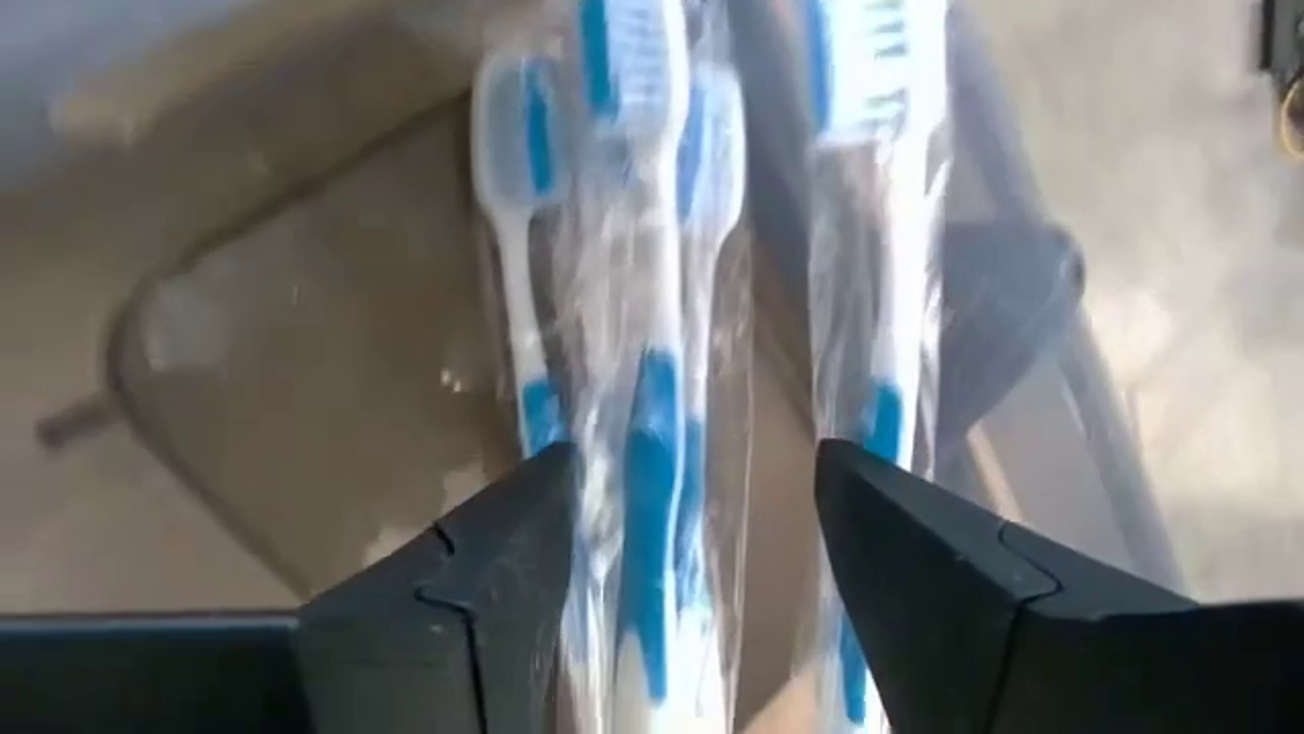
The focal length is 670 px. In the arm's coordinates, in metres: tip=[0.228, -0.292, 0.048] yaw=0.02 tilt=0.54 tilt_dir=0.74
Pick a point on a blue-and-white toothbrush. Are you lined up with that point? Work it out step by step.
Blue-and-white toothbrush: pixel (518, 162)
Going straight down, the gripper lands at: (693, 467)
Error right in the picture ≈ -0.024 m
Error up in the picture ≈ 0.056 m
Picture right, in the arm's axes = (cos(yaw), sin(yaw)) = (cos(0.02), sin(0.02)) = (1.000, 0.020)
Picture up, in the arm's axes = (-sin(yaw), cos(yaw)) = (-0.020, 1.000)
Move = error right × picture right + error up × picture up = -0.024 × (1.000, 0.020) + 0.056 × (-0.020, 1.000) = (-0.025, 0.056) m
Target = tip + move = (0.228, -0.292) + (-0.025, 0.056) = (0.203, -0.236) m
Length of the move = √((-0.025)² + 0.056²) = 0.061 m
Lined up (within 0.02 m)? 0.061 ≥ 0.02, so no
